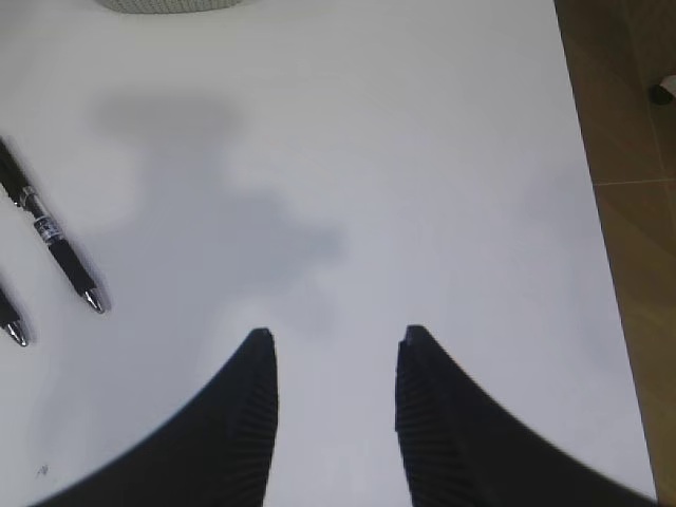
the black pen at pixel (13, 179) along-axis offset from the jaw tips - 0.230 meters
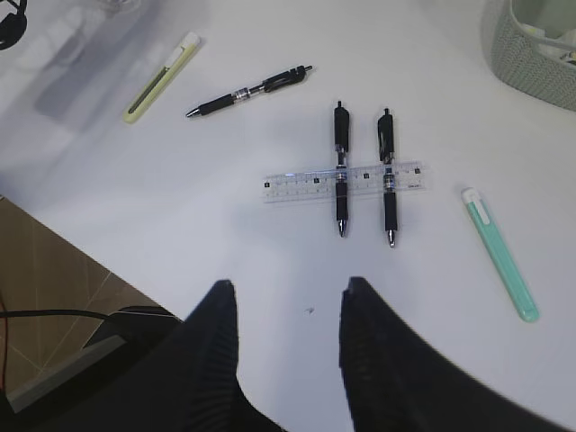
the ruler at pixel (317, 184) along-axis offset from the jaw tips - 0.311 meters
